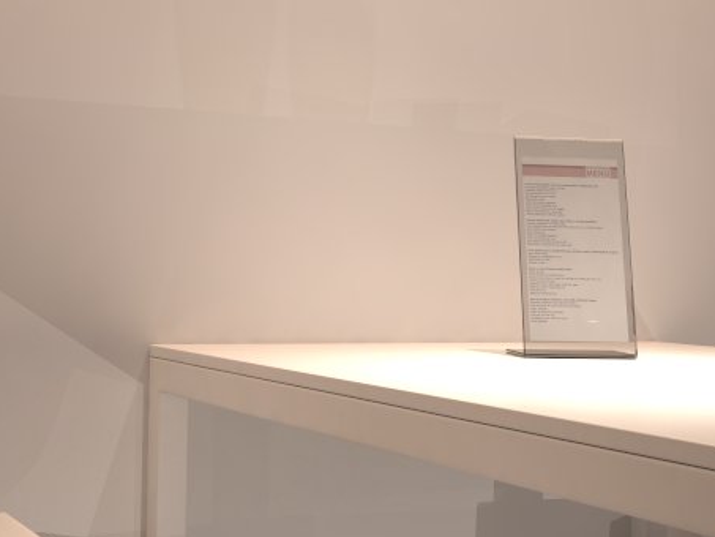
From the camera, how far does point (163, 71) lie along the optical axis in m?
2.19

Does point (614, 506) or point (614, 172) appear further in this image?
point (614, 172)

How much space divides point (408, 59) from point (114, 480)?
0.86m

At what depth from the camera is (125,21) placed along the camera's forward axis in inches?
85.1

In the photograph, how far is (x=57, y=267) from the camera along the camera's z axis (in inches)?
83.3

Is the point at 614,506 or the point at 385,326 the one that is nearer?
the point at 614,506

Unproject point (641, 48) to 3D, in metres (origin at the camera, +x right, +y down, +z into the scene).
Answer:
(0.53, -0.41, 2.62)

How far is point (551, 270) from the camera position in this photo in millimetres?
2080

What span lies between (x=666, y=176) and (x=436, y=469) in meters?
0.73

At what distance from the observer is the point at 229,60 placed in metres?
2.24

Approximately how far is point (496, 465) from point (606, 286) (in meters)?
0.84

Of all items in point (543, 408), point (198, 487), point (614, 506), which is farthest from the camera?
point (198, 487)

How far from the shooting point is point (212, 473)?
2.23 metres

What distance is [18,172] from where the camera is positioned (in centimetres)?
209

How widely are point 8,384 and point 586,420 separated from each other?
3.76 ft

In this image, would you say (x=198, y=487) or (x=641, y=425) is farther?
(x=198, y=487)

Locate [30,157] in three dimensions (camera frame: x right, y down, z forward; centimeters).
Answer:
(-49, -17, 210)

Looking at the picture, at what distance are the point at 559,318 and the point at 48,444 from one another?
0.79 meters

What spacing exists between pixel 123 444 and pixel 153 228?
13.3 inches

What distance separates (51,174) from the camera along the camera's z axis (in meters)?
2.11

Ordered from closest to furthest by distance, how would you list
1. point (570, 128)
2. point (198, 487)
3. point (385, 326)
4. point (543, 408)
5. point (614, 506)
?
point (614, 506) → point (543, 408) → point (198, 487) → point (385, 326) → point (570, 128)

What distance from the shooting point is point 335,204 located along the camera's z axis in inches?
91.6

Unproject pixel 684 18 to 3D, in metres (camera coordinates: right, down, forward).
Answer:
(0.62, -0.48, 2.66)
